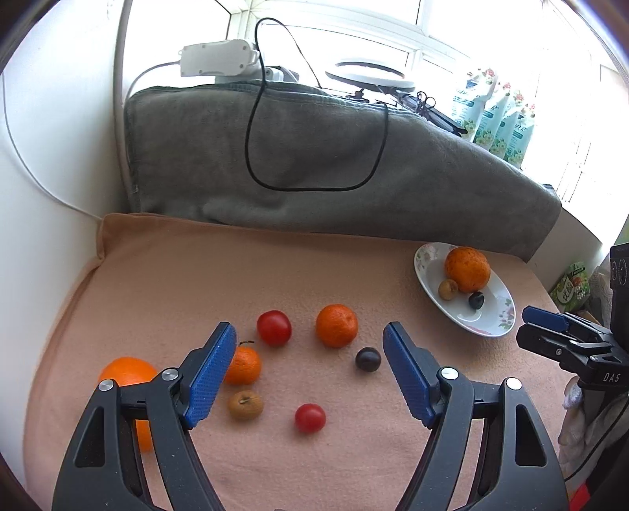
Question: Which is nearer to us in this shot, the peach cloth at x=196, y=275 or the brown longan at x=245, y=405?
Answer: The brown longan, it seems.

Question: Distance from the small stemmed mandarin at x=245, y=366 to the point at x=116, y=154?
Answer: About 33.2 cm.

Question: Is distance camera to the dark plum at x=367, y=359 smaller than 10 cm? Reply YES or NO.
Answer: NO

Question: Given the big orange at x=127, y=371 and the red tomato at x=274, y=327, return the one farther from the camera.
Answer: That's the red tomato.

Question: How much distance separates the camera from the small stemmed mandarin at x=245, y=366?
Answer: 16.5 cm.

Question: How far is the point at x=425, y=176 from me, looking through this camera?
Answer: I'd estimate 27.0 cm.

